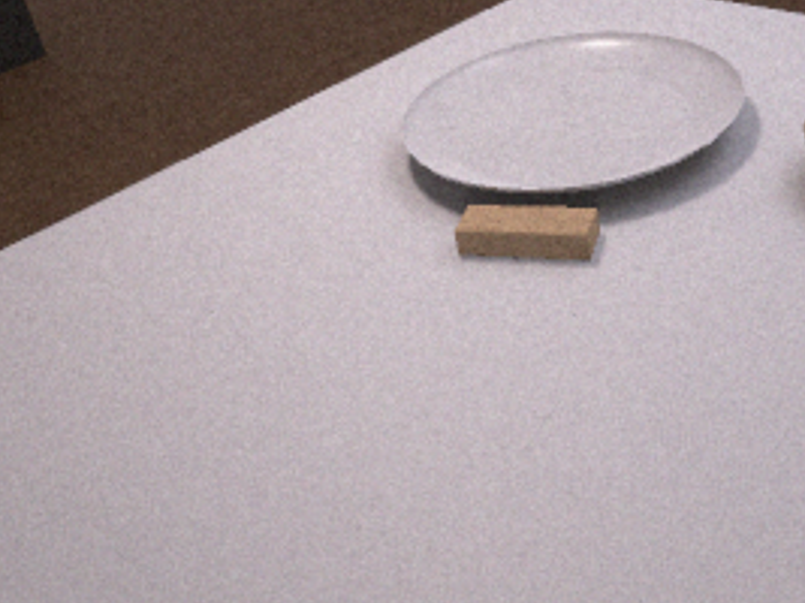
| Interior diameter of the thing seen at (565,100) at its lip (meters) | 0.21m |
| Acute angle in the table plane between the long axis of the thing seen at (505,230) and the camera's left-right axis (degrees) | 20° |
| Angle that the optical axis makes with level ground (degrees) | 36° |
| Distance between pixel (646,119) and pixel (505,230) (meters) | 0.15m |
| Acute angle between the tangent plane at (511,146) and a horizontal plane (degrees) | 0° |
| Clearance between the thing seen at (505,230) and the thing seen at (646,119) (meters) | 0.01m |
